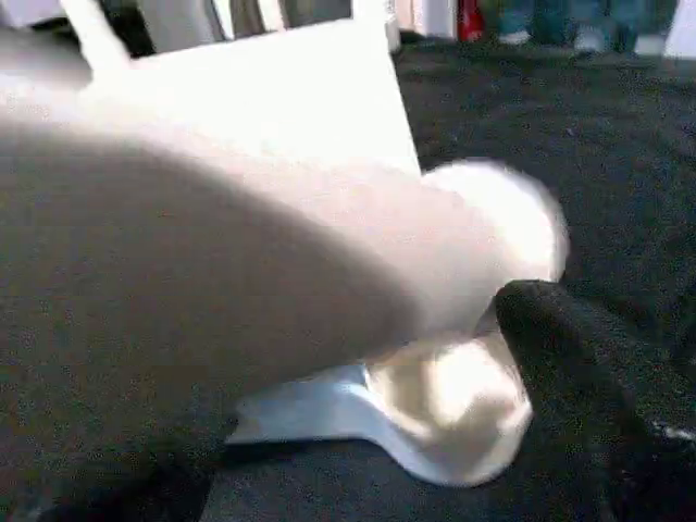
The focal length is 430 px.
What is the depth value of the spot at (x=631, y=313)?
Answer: ~20.0 centimeters
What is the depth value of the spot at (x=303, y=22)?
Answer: ~71.6 centimeters
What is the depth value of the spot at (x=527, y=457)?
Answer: ~16.0 centimeters
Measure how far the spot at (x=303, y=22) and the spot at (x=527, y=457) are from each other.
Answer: ~74.7 centimeters
